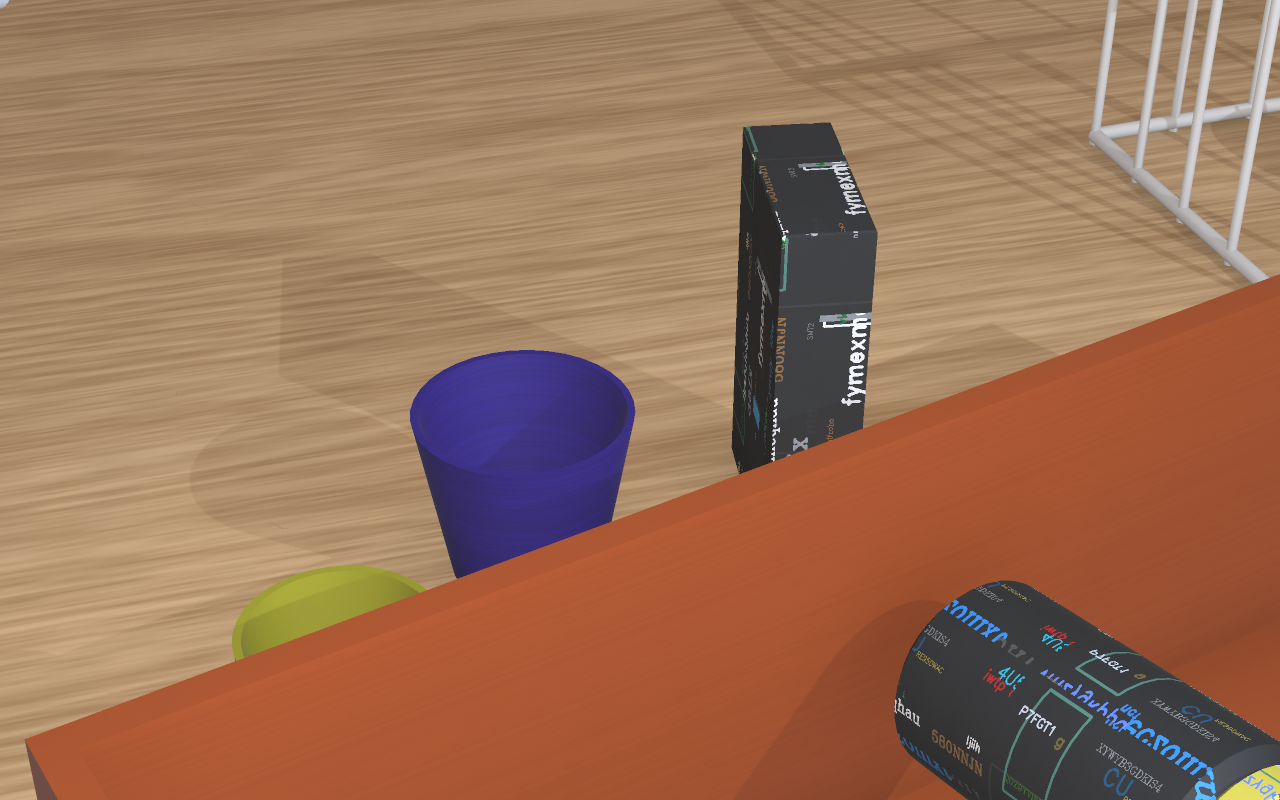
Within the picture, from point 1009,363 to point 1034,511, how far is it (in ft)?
0.98

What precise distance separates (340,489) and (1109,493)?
13.85 inches

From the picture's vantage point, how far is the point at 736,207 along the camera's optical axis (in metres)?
1.17

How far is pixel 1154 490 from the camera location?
78.2cm

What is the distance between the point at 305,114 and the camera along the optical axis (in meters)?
1.25

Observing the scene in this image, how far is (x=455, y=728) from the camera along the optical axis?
0.65 metres

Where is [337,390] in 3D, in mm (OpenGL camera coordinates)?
(-143, 4, -1017)

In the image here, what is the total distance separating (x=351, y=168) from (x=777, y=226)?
440mm

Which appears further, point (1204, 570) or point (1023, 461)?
point (1204, 570)

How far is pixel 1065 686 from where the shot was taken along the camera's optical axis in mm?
663

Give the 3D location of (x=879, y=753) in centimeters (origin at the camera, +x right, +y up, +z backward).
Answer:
(8.6, -12.7, -77.0)

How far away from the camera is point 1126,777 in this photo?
63.1 centimetres

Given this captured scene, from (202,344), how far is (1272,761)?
0.59 metres

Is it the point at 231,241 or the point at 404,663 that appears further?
the point at 231,241

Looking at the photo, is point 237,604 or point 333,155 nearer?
point 237,604

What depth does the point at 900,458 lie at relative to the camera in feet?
2.28

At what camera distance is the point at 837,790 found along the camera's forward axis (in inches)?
30.22
